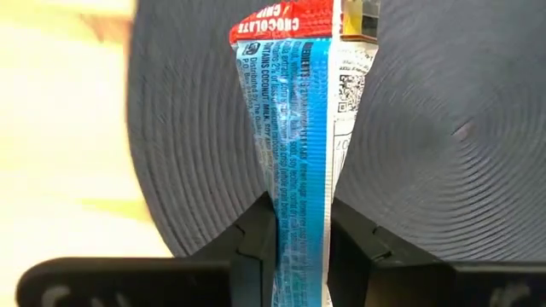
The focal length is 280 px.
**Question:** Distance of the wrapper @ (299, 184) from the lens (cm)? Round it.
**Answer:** 7 cm

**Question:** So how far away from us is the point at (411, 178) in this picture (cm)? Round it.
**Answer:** 18 cm

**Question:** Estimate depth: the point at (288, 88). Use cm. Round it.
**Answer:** 7 cm

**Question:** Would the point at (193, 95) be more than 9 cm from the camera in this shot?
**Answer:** Yes

